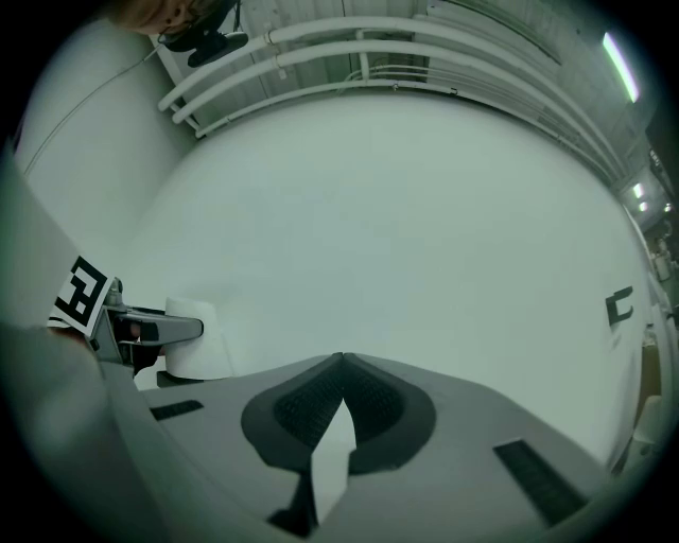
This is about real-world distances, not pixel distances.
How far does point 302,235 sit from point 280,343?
183 millimetres

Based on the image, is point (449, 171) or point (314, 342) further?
point (449, 171)

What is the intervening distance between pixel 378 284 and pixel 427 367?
0.134 m

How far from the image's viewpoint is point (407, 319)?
0.682 feet

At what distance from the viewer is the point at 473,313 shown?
198mm

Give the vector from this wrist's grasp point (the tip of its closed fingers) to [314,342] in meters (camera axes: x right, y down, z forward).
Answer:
(-0.029, 0.045, 0.103)

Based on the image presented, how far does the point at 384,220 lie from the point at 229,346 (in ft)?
1.130

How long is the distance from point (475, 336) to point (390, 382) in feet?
0.715

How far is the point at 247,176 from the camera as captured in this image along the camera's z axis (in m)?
0.400

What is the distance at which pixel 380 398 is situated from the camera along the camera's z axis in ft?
0.214

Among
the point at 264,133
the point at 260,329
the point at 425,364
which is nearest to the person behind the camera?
the point at 425,364

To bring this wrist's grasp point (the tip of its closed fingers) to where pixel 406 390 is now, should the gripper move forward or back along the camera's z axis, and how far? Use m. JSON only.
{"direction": "back", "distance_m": 0.051}

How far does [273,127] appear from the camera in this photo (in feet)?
1.737

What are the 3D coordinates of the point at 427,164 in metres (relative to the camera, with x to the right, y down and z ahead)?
(0.214, -0.264, 0.326)

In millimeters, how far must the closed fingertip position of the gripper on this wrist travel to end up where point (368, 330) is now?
114

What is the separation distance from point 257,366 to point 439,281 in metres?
0.305

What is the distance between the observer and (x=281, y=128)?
50.9 centimetres

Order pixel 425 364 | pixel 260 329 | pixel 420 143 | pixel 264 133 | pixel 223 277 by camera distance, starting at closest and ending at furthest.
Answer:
pixel 425 364 → pixel 260 329 → pixel 223 277 → pixel 420 143 → pixel 264 133

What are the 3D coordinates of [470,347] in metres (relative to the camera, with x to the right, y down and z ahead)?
(0.187, 0.110, 0.181)

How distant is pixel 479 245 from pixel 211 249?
0.554 metres

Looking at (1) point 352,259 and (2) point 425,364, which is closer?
(2) point 425,364

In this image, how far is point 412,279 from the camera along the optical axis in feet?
0.753

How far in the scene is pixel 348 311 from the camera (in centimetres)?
22.1

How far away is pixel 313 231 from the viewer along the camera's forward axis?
0.929ft

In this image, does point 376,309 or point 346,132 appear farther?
point 346,132

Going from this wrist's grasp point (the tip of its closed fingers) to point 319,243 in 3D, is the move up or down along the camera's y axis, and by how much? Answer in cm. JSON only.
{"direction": "up", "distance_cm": 10.1}

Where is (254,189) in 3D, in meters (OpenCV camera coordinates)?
(-0.230, -0.219, 0.369)
